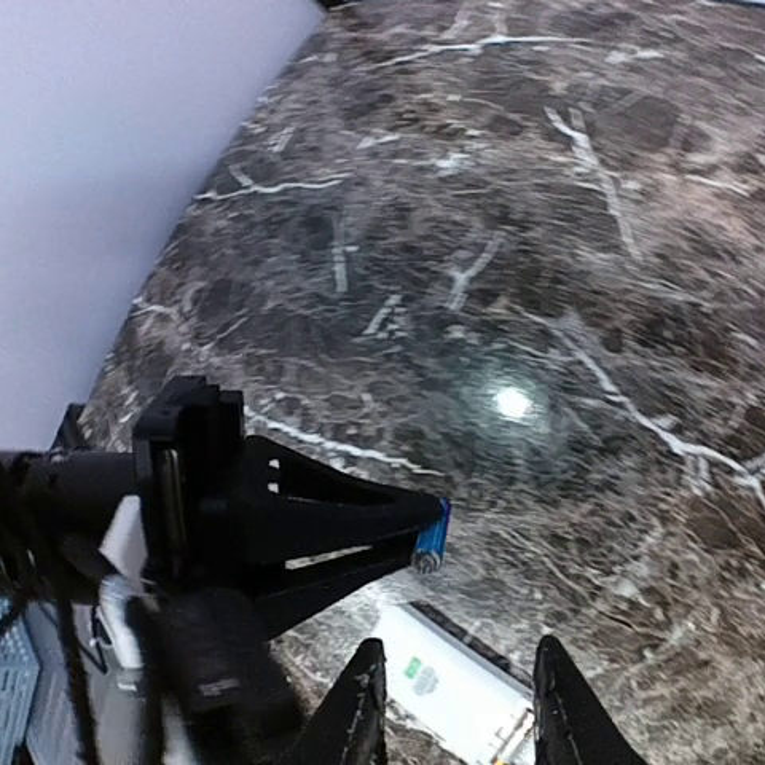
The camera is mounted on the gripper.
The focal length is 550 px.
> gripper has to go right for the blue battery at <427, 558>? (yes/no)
No.
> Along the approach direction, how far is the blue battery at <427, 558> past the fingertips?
Looks like 8.6 cm.
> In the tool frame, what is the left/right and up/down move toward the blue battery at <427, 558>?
The gripper should go 1.1 cm to the left and 5.5 cm down.
